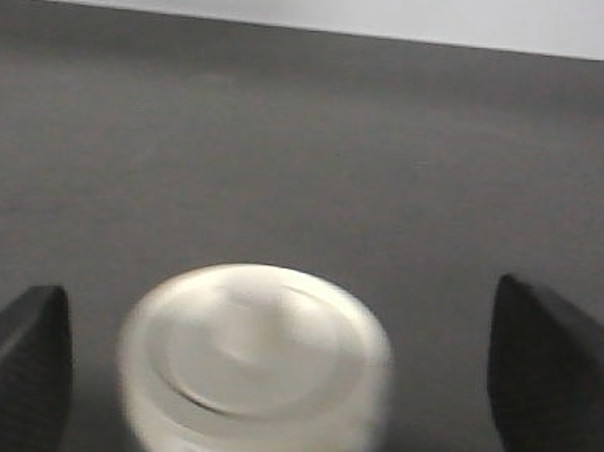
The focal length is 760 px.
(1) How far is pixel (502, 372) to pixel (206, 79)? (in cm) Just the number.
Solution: 55.2
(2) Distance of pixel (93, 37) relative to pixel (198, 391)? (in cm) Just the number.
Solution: 57.0
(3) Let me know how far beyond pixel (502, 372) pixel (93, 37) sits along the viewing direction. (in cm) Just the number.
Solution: 59.5
